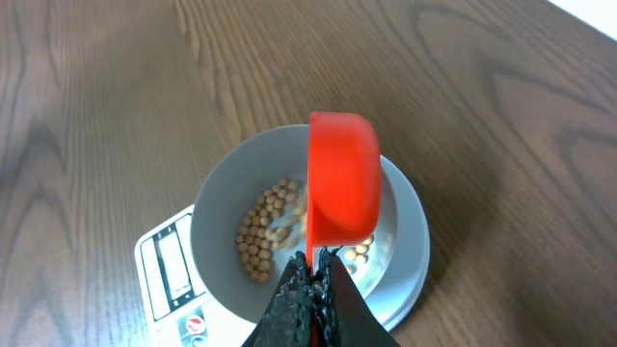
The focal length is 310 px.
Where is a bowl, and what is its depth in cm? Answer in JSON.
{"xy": [268, 158], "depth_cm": 21.9}
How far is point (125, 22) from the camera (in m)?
0.452
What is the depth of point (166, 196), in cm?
30.1
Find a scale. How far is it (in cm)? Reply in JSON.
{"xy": [189, 321], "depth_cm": 22.5}
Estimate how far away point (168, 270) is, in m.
0.247
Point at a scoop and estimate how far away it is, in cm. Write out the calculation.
Location: (343, 197)
Endpoints: (308, 188), (379, 190)
Span in the image = sqrt((379 - 308)^2 + (190 - 188)^2) = 71 px
Physical span ≈ 2.6 cm
Distance = focal length * physical span / span in the image = 310 * 2.6 / 71 = 11.4 cm
